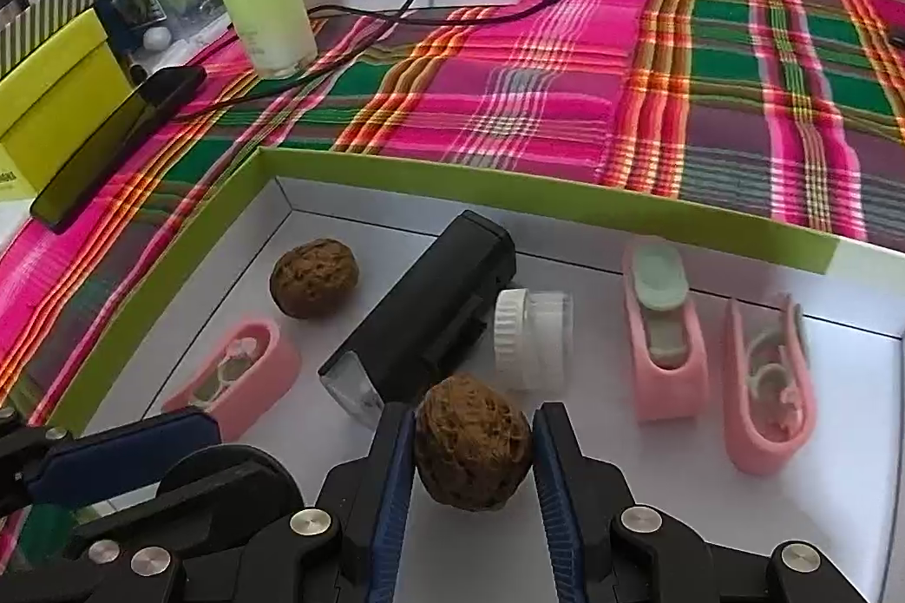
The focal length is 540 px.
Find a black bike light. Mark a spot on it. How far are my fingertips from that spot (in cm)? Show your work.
Where the fingertips would meet: at (472, 432), depth ≈ 12.9 cm
Black bike light: at (426, 324), depth ≈ 13.9 cm
Forward = object depth - fingertip depth = 13.9 - 12.9 = 1.0 cm
Right of the fingertips ≈ -1.2 cm
Down from the fingertips ≈ -2.7 cm
Straight-line distance = √(forward² + right² + down²) = √(1.0² + (-1.2)² + (-2.7)²) = 3.1 cm
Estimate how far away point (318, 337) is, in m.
0.17
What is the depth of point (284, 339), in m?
0.16
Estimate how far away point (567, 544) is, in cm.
7.8
